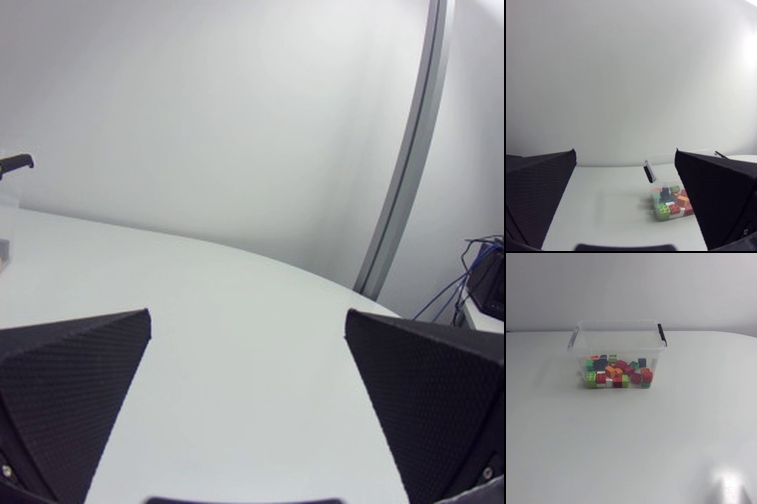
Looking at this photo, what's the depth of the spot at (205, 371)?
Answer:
35 cm
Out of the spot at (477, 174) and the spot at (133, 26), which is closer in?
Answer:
The spot at (133, 26)
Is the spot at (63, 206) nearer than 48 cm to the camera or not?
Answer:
No
